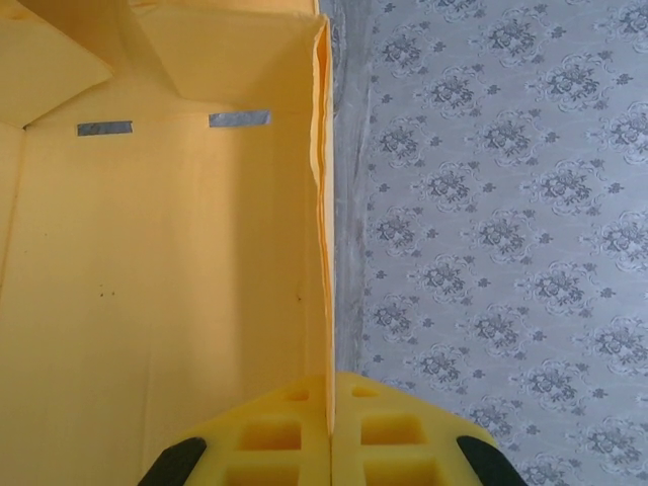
Okay, point (378, 430) versus point (345, 158): which one's closer to the camera?
Answer: point (378, 430)
What depth does the camera see point (147, 357) at? I need it in inches. Roughly is fine.
Answer: 5
Is point (141, 239) or point (559, 126) the nearer one?
Answer: point (141, 239)
Taking 9in as the threshold, is point (73, 398) beyond it from the camera? (Y/N)
Answer: N.
